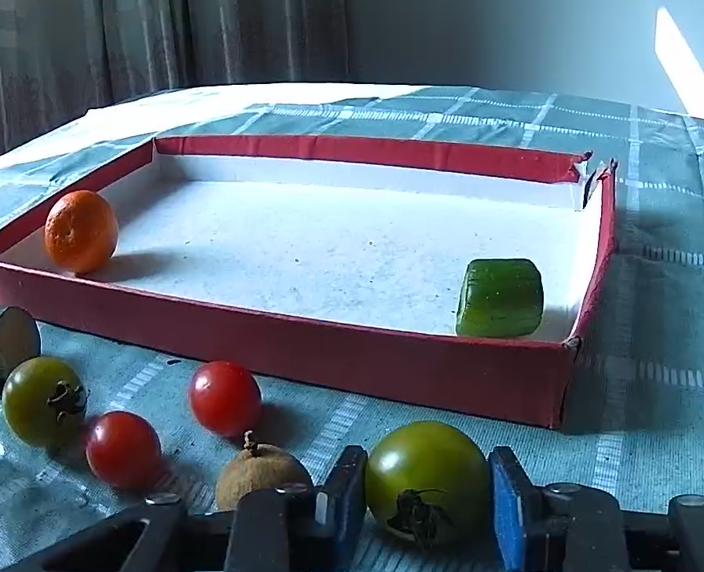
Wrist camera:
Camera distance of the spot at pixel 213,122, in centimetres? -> The depth is 58.7 centimetres.
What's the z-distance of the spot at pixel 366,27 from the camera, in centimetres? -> The depth is 132.8 centimetres.
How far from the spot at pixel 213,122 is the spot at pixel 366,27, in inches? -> ~34.9 inches
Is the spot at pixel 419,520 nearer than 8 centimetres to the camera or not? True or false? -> false
